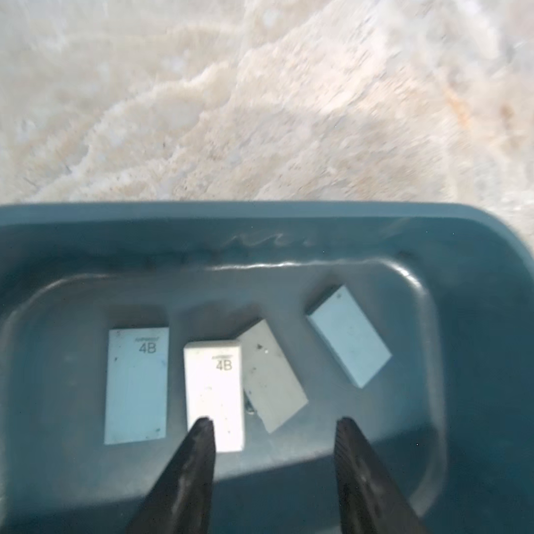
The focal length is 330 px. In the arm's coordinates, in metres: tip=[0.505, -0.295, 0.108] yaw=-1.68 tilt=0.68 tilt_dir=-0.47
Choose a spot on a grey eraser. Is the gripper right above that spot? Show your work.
Grey eraser: pixel (271, 377)
Spot straight below the gripper: (243, 384)
Offset right in the image ≈ 0.015 m
Offset up in the image ≈ 0.001 m
Image right, in the arm's axes = (cos(yaw), sin(yaw)) = (cos(-1.68), sin(-1.68)) = (-0.109, -0.994)
Image up, in the arm's axes = (-sin(yaw), cos(yaw)) = (0.994, -0.109)
Move = offset right · image right + offset up · image up = 0.015 · (-0.109, -0.994) + 0.001 · (0.994, -0.109) = (-0.001, -0.015) m
Goal = tip + move = (0.505, -0.295) + (-0.001, -0.015) = (0.504, -0.310) m
Length of the move = √((-0.001)² + (-0.015)²) = 0.015 m
Lined up (within 0.02 m)? 0.015 < 0.02, so yes
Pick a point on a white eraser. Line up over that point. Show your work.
White eraser: pixel (214, 392)
Spot straight below the gripper: (243, 384)
Offset right in the image ≈ -0.012 m
Offset up in the image ≈ -0.002 m
Image right, in the arm's axes = (cos(yaw), sin(yaw)) = (cos(-1.68), sin(-1.68)) = (-0.109, -0.994)
Image up, in the arm's axes = (-sin(yaw), cos(yaw)) = (0.994, -0.109)
Move = offset right · image right + offset up · image up = -0.012 · (-0.109, -0.994) + (-0.002) · (0.994, -0.109) = (-0.001, 0.012) m
Goal = tip + move = (0.505, -0.295) + (-0.001, 0.012) = (0.504, -0.283) m
Length of the move = √((-0.001)² + 0.012²) = 0.012 m
Lined up before moving (within 0.02 m)? 0.012 < 0.02, so yes
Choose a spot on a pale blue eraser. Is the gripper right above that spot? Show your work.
Pale blue eraser: pixel (137, 387)
Spot straight below the gripper: (243, 384)
Offset right in the image ≈ -0.044 m
Offset up in the image ≈ 0.000 m
Image right, in the arm's axes = (cos(yaw), sin(yaw)) = (cos(-1.68), sin(-1.68)) = (-0.109, -0.994)
Image up, in the arm's axes = (-sin(yaw), cos(yaw)) = (0.994, -0.109)
Move = offset right · image right + offset up · image up = -0.044 · (-0.109, -0.994) + 0.000 · (0.994, -0.109) = (0.005, 0.044) m
Goal = tip + move = (0.505, -0.295) + (0.005, 0.044) = (0.510, -0.251) m
Length of the move = √(0.005² + 0.044²) = 0.044 m
Lined up (within 0.02 m)? 0.044 ≥ 0.02, so no
